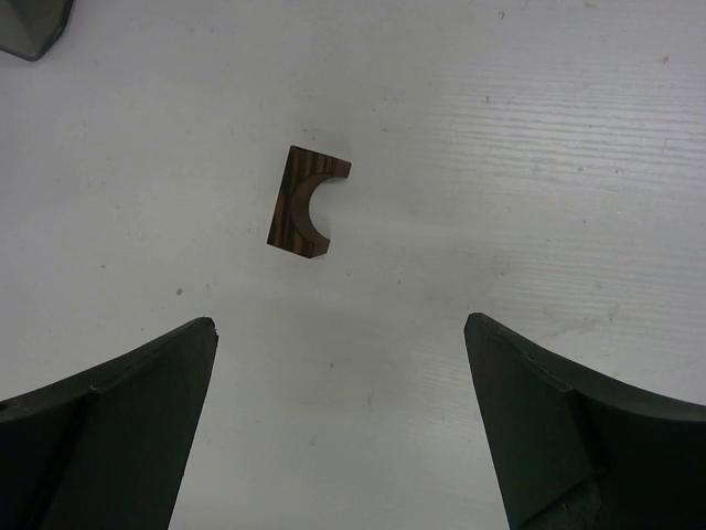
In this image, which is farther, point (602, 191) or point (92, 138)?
point (92, 138)

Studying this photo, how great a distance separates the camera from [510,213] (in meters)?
0.25

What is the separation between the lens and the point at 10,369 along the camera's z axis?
37.4 cm

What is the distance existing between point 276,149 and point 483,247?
143mm

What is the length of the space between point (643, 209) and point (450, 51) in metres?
0.14

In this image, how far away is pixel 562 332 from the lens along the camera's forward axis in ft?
0.82

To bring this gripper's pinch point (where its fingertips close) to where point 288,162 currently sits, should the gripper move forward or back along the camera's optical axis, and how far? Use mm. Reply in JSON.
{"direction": "forward", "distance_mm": 99}

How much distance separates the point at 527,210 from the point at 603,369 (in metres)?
0.10

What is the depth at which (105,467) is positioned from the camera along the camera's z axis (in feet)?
0.27

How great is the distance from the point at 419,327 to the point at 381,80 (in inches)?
5.93

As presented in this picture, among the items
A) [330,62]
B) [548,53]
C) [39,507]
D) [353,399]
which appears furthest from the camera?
[353,399]

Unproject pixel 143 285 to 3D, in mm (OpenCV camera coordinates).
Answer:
(-157, 13, 323)

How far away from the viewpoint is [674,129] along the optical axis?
0.22m

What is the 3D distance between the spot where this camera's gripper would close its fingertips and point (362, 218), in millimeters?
133

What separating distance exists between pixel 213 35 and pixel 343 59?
9.1 centimetres

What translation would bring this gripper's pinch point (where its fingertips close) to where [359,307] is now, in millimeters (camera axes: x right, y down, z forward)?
(8, 6, 131)

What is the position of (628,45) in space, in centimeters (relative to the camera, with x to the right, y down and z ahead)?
(14.0, -11.4, 22.1)

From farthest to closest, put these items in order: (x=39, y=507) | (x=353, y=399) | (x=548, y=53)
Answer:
(x=353, y=399) > (x=548, y=53) > (x=39, y=507)

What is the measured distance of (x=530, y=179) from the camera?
243 mm

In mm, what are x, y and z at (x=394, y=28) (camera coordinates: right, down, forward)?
(23, -139, 250)

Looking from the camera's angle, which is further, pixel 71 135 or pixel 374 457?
pixel 71 135

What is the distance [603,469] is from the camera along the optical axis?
6.7 cm

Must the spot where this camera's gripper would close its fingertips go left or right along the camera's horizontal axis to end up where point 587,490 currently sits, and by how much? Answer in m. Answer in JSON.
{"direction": "right", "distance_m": 0.044}

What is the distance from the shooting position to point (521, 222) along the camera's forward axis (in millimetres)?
247

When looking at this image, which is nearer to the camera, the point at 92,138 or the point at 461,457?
the point at 461,457

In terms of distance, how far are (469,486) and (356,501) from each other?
0.260ft

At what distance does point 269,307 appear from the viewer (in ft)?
0.98
